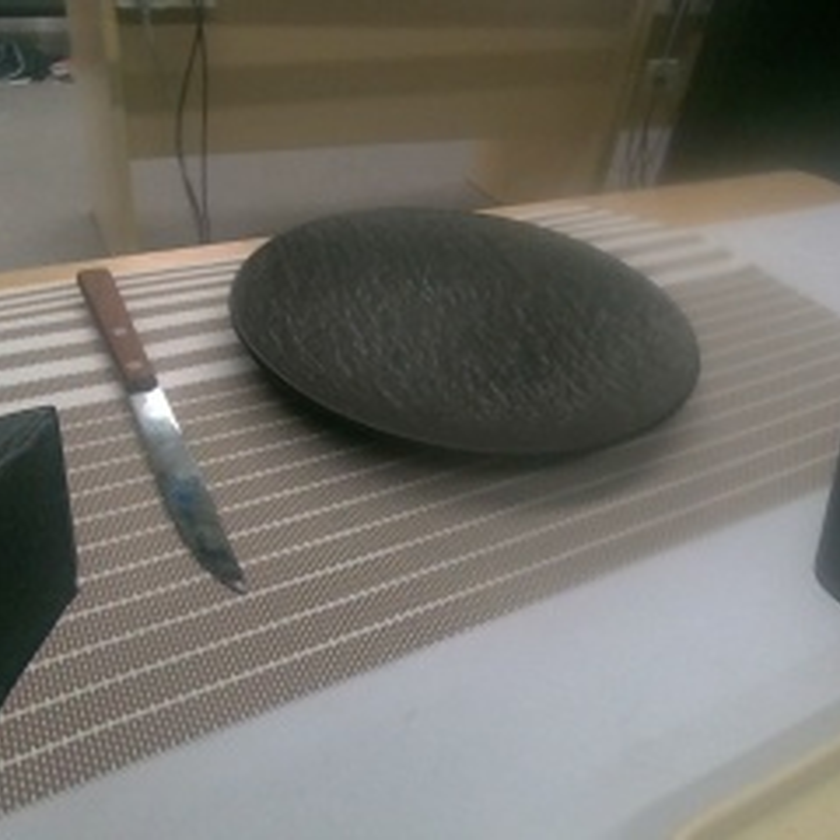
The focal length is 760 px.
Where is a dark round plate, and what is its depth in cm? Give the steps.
Position in the image: (449, 323)
Opposite edges: (234, 303), (699, 361)
Apparent span = √((699 − 234)² + (361 − 303)²) = 469 px
True span ≈ 20.1 cm
Distance = focal length × true span ÷ apparent span = 760 × 20.1 ÷ 469 = 32.6 cm
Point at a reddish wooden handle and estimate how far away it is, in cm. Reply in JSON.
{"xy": [99, 285], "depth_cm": 35.6}
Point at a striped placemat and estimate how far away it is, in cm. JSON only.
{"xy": [397, 540], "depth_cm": 25.7}
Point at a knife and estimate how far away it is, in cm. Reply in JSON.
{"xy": [169, 463], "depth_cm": 27.5}
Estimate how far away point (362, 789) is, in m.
0.189
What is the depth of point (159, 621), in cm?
22.3
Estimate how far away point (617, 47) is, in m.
1.771
